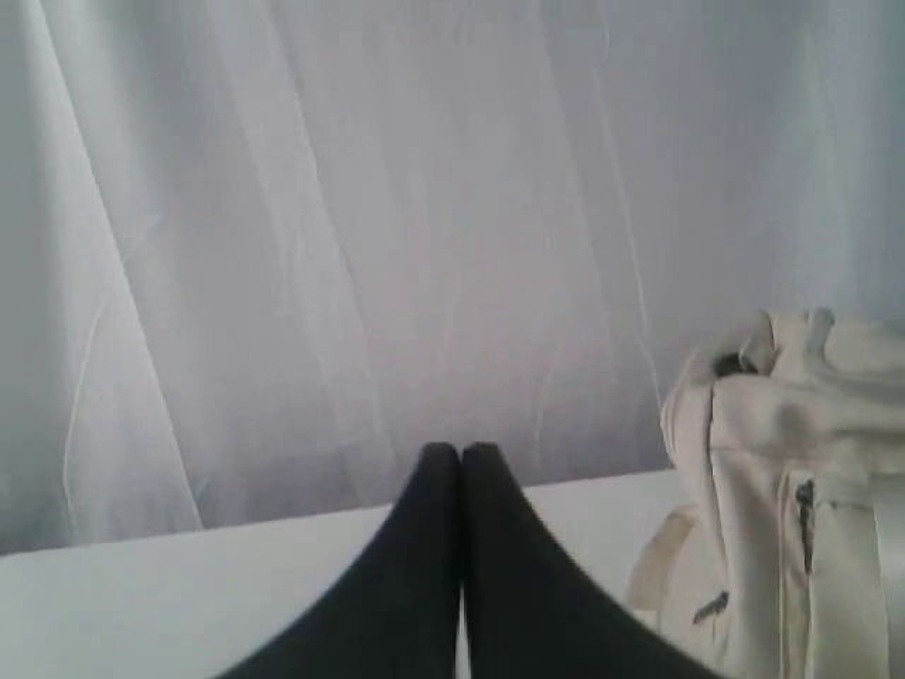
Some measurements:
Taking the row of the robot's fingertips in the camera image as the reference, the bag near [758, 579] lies below it.
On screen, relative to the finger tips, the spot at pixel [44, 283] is higher.
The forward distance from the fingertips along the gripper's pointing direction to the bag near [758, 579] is 171 mm.
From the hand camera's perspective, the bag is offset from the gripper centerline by 170 mm down.
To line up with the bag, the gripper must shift right.
